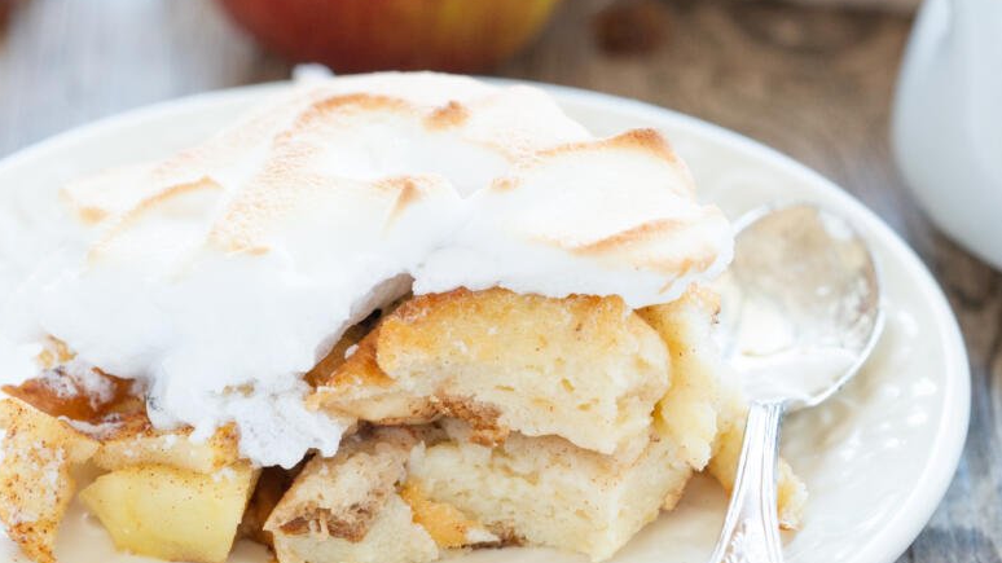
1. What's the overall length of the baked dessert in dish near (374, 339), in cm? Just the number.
12.2
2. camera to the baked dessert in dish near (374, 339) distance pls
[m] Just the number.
0.523
